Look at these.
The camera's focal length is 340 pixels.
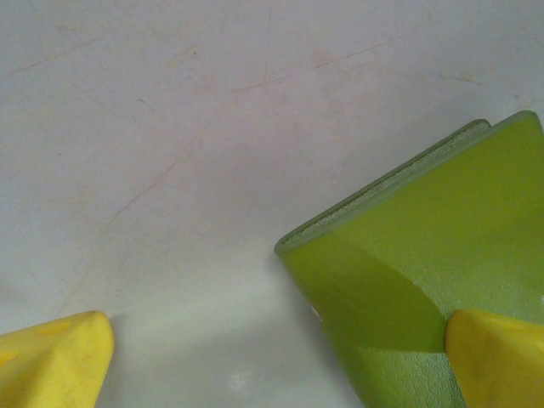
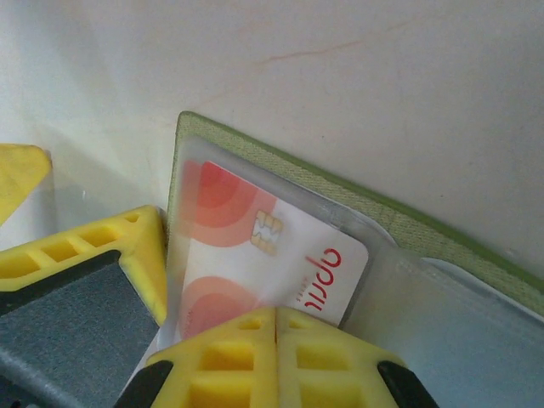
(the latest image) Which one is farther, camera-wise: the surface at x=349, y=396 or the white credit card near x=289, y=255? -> The white credit card near x=289, y=255
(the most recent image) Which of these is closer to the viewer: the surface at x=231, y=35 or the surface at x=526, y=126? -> The surface at x=526, y=126
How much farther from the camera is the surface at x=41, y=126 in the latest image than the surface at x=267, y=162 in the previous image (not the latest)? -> 7.7 cm
